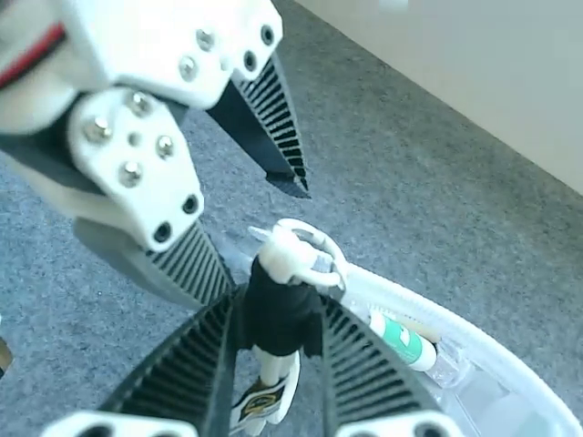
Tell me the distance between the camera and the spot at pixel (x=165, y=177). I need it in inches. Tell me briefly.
Close to 3.3 inches.

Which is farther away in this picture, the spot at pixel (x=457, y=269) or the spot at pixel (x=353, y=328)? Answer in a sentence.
I think the spot at pixel (x=457, y=269).

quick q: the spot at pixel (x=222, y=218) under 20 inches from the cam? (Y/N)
Y

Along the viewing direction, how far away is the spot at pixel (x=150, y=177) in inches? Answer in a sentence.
Its depth is about 3.2 inches.

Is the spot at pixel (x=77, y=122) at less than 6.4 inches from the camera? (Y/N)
Y

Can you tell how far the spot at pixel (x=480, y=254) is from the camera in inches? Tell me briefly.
Around 15.3 inches.

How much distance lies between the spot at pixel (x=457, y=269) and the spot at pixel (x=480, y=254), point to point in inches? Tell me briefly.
~1.4 inches

